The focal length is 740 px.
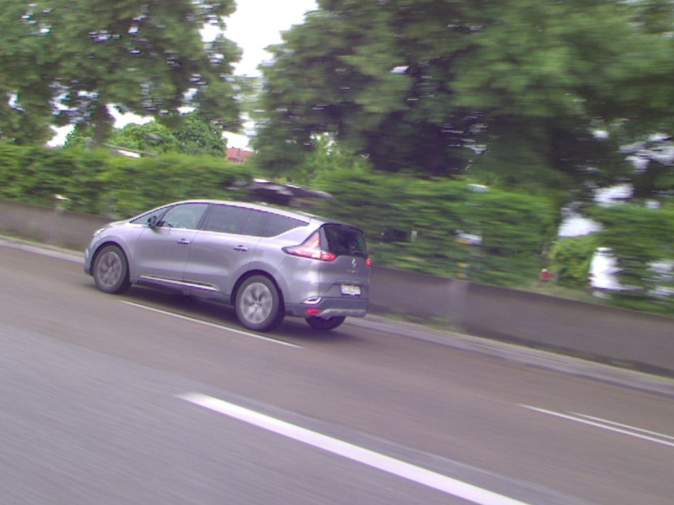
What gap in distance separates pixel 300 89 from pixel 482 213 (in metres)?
5.21

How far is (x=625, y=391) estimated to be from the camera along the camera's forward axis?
32.9 feet

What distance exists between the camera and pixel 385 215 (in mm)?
13648

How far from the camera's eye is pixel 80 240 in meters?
16.8

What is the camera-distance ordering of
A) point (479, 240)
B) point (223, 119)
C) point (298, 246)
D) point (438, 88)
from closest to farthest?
point (298, 246), point (479, 240), point (438, 88), point (223, 119)

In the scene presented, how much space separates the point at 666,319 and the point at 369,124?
7.07 meters

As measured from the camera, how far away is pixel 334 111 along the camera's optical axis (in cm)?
1659

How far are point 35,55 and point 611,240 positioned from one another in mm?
15234

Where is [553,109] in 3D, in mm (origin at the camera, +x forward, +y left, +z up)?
(15096, -4492, 2850)

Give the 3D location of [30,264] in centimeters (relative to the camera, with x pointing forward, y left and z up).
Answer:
(1409, 583, -22)

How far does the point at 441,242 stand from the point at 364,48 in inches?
174

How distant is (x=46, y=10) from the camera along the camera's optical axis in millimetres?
19212

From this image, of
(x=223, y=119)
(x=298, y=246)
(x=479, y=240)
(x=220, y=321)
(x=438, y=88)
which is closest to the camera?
(x=298, y=246)

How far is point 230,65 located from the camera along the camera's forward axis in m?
22.6

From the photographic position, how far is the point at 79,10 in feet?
65.0

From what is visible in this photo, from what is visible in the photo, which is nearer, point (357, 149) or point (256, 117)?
point (357, 149)

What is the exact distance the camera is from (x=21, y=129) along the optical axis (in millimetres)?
28234

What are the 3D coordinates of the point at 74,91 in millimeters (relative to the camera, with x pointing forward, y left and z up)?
(23157, 8342, 4909)

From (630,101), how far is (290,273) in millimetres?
8371

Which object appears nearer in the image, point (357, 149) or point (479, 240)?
point (479, 240)

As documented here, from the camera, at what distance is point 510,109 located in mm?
13495

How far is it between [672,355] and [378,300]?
4444 mm
